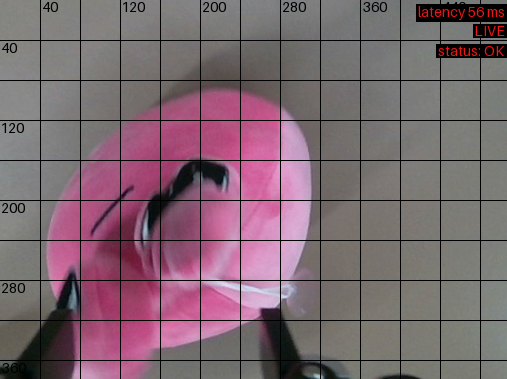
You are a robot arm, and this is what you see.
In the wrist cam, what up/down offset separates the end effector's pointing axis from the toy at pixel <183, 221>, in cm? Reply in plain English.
In the wrist view, the vertical jog that puts the tool tip in line with the toy at pixel <183, 221> is 3.5 cm up.
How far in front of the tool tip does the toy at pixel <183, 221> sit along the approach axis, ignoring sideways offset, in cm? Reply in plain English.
Projected onto the approach axis, the distance from the fingertips to the toy at pixel <183, 221> comes to 1.9 cm.
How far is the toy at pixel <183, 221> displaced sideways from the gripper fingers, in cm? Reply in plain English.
The sideways correction needed to align the end effector with the toy at pixel <183, 221> is 0.6 cm right.
